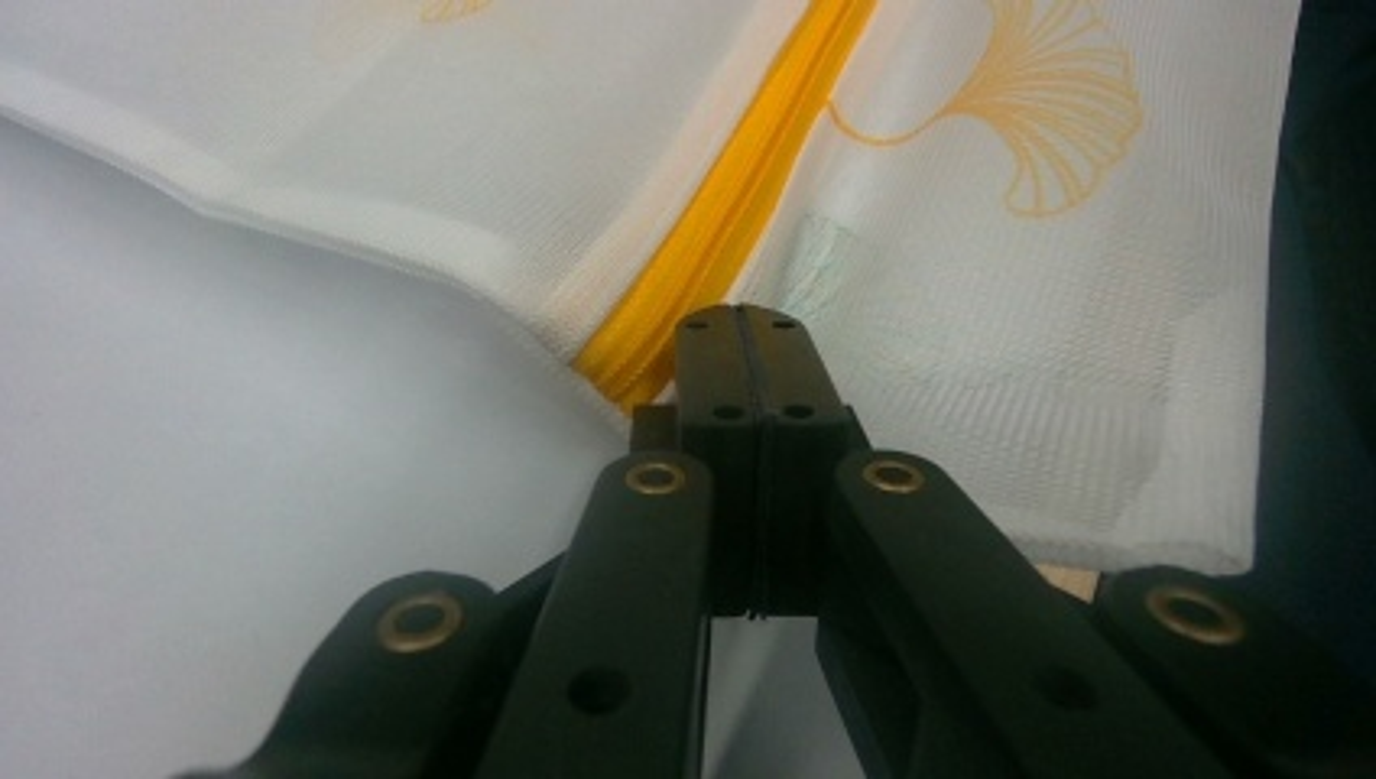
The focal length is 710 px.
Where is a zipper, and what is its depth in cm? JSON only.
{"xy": [741, 202], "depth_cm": 11.6}
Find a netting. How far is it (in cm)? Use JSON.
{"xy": [1007, 326], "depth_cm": 10.6}
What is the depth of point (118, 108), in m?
0.14
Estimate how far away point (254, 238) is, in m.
0.13
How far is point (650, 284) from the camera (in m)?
0.11
